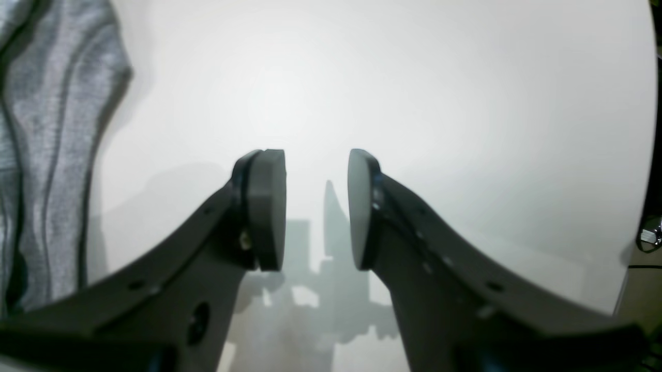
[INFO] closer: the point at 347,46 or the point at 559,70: The point at 347,46.
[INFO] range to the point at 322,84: 166 millimeters.
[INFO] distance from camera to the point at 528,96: 191 millimeters.
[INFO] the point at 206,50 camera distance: 153 millimeters.
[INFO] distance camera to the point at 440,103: 181 millimeters.
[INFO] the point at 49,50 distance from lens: 132 millimeters.
